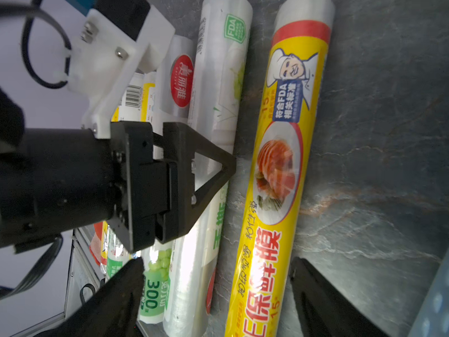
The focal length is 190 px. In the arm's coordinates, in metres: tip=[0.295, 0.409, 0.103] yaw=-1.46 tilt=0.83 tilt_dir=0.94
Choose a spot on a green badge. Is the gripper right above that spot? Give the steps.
Green badge: at (234, 27)
Going straight down, the gripper lands at: (262, 243)
Offset right in the picture ≈ -0.023 m
Offset up in the picture ≈ 0.164 m
Picture right, in the arm's axes = (cos(yaw), sin(yaw)) = (cos(-1.46), sin(-1.46)) = (0.111, -0.994)
Picture up, in the arm's axes = (-sin(yaw), cos(yaw)) = (0.994, 0.111)
Move = offset right × picture right + offset up × picture up = -0.023 × (0.111, -0.994) + 0.164 × (0.994, 0.111) = (0.160, 0.041) m
New position = tip + move = (0.295, 0.409) + (0.160, 0.041) = (0.455, 0.450) m
Distance to move = √(0.160² + 0.041²) = 0.165 m
Lined up (within 0.02 m)? 0.165 ≥ 0.02, so no
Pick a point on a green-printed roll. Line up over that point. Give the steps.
Green-printed roll: at (153, 294)
Going straight down, the gripper lands at: (262, 243)
Offset right in the picture ≈ -0.132 m
Offset up in the picture ≈ -0.080 m
Picture right, in the arm's axes = (cos(yaw), sin(yaw)) = (cos(-1.46), sin(-1.46)) = (0.111, -0.994)
Picture up, in the arm's axes = (-sin(yaw), cos(yaw)) = (0.994, 0.111)
Move = offset right × picture right + offset up × picture up = -0.132 × (0.111, -0.994) + (-0.080) × (0.994, 0.111) = (-0.094, 0.122) m
New position = tip + move = (0.295, 0.409) + (-0.094, 0.122) = (0.201, 0.531) m
Distance to move = √((-0.094)² + 0.122²) = 0.154 m
Lined up before moving (within 0.02 m)? 0.154 ≥ 0.02, so no
